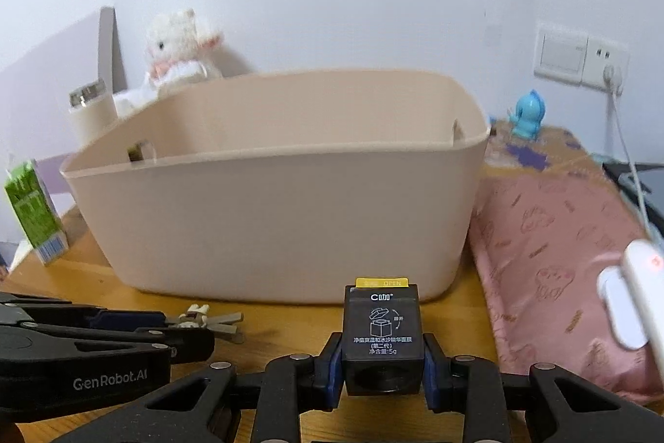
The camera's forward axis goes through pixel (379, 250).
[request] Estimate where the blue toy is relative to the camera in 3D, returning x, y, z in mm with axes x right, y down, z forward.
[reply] (206, -212, 466)
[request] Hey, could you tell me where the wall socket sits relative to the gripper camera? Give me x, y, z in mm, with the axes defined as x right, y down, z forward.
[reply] (317, -329, 459)
